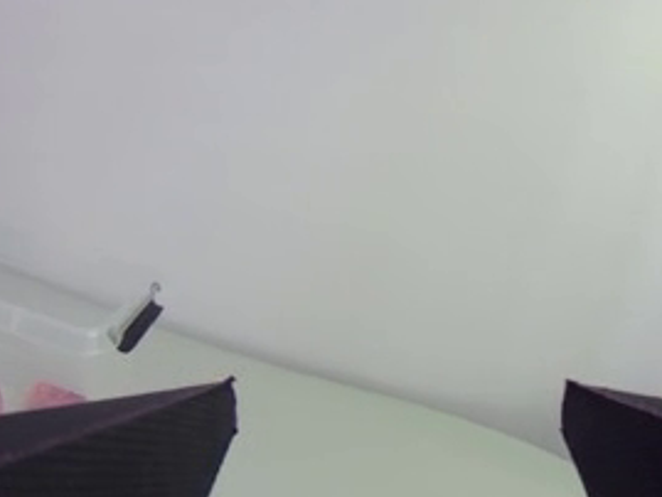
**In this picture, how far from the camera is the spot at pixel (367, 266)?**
30.7 in from the camera.

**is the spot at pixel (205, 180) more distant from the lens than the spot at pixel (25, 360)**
Yes.

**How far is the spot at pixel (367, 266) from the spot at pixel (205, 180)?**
It's about 10.2 in.

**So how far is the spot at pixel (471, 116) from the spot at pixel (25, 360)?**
Approximately 23.9 in.

